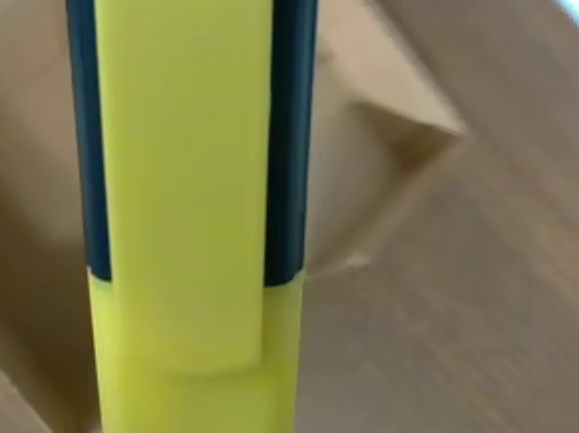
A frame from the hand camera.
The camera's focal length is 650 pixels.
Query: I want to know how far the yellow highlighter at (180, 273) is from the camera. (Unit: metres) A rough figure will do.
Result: ~0.07 metres
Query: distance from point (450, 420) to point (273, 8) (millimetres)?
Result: ~414 millimetres
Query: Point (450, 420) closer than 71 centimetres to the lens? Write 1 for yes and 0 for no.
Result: 1
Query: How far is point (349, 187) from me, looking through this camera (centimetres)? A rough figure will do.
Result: ~39 centimetres
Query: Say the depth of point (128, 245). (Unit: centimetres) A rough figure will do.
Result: ~7 centimetres
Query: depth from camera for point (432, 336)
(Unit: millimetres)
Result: ~436 millimetres
